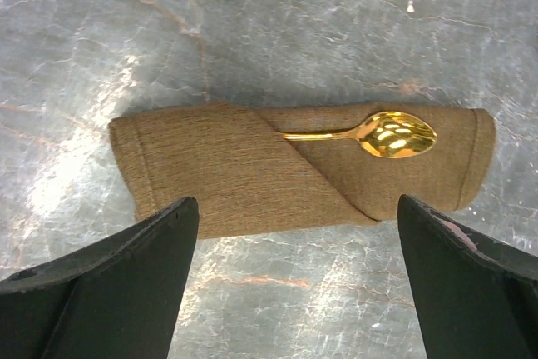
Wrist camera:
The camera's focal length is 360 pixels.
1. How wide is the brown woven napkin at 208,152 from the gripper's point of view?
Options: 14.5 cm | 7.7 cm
7.7 cm
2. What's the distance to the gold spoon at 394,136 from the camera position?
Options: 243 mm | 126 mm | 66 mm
243 mm
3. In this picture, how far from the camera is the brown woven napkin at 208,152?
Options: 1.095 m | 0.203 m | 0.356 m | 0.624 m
0.203 m
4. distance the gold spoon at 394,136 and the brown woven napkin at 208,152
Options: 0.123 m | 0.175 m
0.123 m
